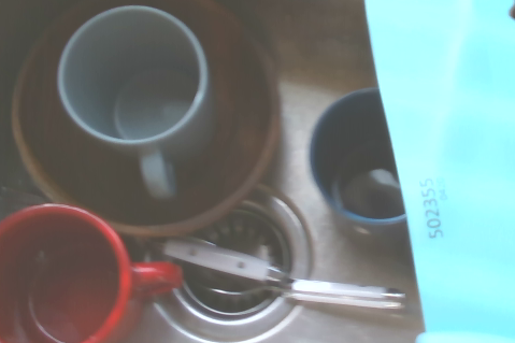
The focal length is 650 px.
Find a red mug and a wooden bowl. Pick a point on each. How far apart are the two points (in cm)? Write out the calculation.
Red mug: at (72, 291), depth: about 46.6 cm
Wooden bowl: at (82, 173), depth: about 46.5 cm
Offset across the image: about 8.4 cm
Depth offset = 46.6 - 46.5 = 0.1 cm
Straight-line distance = sqrt(offset across the image^2 + depth offset^2) = sqrt(8.4^2 + 0.1^2) = 8.4 cm
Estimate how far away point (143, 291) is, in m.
0.434
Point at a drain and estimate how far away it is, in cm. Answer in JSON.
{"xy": [217, 308], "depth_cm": 46.7}
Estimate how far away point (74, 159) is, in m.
0.466
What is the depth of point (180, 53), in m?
0.454
